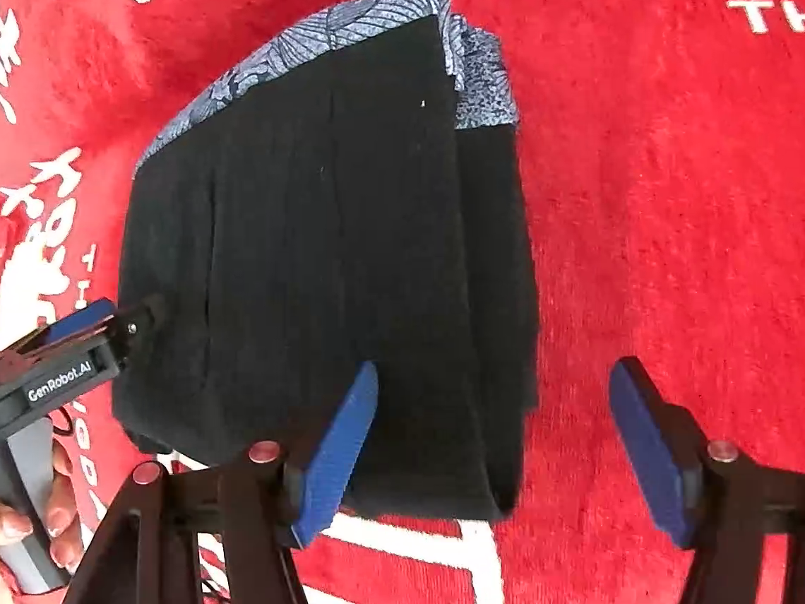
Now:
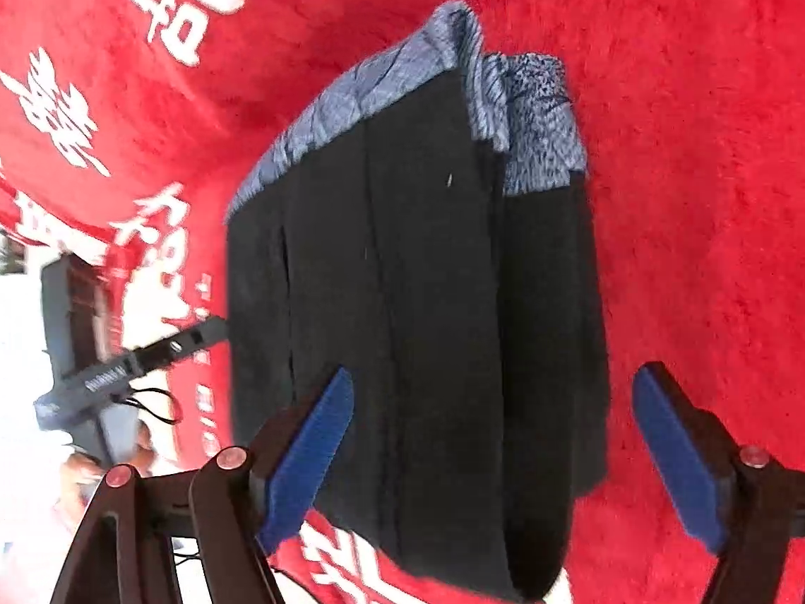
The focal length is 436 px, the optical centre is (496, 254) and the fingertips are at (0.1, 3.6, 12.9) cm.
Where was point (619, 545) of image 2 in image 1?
[551, 489]
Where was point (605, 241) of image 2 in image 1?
[530, 195]
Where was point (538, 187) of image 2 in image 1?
[486, 122]
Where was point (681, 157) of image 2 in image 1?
[601, 128]
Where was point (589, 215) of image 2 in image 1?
[519, 170]
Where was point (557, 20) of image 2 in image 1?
[495, 13]
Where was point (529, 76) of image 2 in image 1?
[479, 42]
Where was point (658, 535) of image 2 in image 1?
[593, 471]
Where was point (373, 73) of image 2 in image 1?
[351, 12]
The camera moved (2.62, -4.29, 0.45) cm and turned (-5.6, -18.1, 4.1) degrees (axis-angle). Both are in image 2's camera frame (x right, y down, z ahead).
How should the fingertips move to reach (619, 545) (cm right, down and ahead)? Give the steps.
In image 1: (551, 489)
Lens distortion: too large to triangulate
Estimated depth ~ 14.5 cm
Right of the camera ~ 5.1 cm
Down from the camera ~ 11.9 cm
From the fingertips = (right, down, depth) - fingertips = (5.1, 11.9, 14.5) - (0.1, 3.6, 12.9) = (5.0, 8.3, 1.6) cm
Between the fingers? no
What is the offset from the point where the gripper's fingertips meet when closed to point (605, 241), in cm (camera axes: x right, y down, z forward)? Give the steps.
In image 1: (530, 195)
Lens distortion: small
With the camera's turn undone = (530, 195) rotated by (5.6, 18.1, -4.1) degrees = (673, 136)
Disparity in y = 136 - 241 = -105 px
Pixels from centre = 136 - 254 = -118 px
Depth = (focal length * move down - pixels from centre * move ahead) / disparity = (436 * (-4.29) - (-118) * 0.45) / (-105) = (-1870.44 - (-53.1)) / (-105) = -1817.34 / (-105) = 17.3 cm
Right of the camera = (x - centre x) * depth / focal length = (605 - 496) * 17.3 / 436 = 4.3 cm
Down from the camera = (y - centre y) * depth / focal length = (241 - 254) * 17.3 / 436 = -0.5 cm
From the fingertips = (right, down, depth) - fingertips = (4.3, -0.5, 17.3) - (0.1, 3.6, 12.9) = (4.2, -4.1, 4.4) cm
Between the fingers? no
